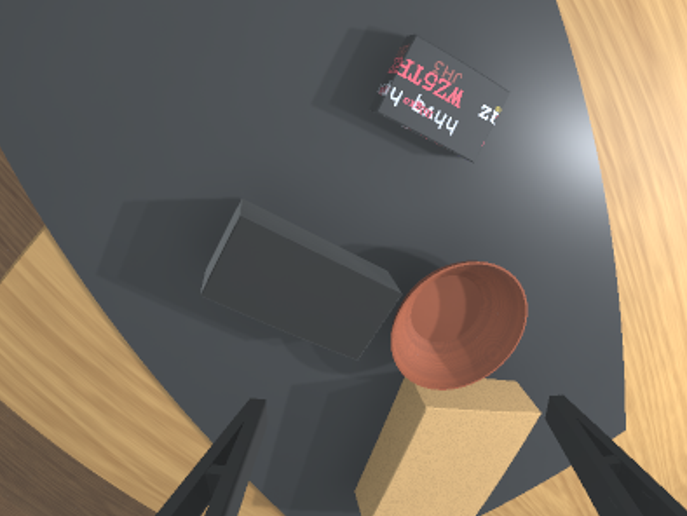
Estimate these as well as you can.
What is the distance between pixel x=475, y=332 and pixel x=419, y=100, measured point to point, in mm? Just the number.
165
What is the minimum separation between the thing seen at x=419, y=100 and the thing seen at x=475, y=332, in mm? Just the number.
58
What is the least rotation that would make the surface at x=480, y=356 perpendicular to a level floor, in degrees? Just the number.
35
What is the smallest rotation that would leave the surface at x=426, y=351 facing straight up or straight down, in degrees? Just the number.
45
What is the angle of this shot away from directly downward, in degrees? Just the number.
25
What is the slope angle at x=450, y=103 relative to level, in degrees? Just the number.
0
